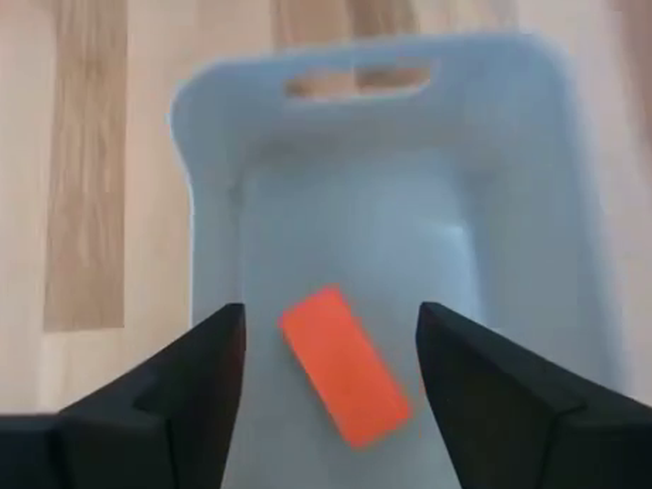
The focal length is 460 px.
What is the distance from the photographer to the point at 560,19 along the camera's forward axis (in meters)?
0.234

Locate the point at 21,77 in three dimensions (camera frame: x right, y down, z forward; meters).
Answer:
(-0.179, -0.099, 0.253)

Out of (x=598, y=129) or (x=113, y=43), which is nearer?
(x=598, y=129)

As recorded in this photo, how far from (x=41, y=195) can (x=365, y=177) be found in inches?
6.87

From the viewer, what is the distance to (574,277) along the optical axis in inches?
6.52

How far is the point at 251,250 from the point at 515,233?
120mm

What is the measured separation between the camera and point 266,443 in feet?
0.665

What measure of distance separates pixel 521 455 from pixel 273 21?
24.1 centimetres

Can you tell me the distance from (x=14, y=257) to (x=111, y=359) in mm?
80

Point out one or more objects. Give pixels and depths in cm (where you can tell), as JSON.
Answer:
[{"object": "small clear tray", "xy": [509, 187]}, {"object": "red block", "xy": [347, 363], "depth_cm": 17.7}]

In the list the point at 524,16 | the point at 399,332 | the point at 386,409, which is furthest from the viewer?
the point at 524,16

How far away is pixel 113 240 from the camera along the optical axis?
0.229m

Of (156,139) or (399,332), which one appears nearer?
(399,332)

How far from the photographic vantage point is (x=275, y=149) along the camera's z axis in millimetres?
211

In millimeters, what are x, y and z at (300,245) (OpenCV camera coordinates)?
(-13, 0, 219)

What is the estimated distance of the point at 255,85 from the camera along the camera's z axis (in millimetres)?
163

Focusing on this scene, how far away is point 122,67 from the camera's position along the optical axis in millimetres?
249

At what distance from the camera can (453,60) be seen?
0.525ft
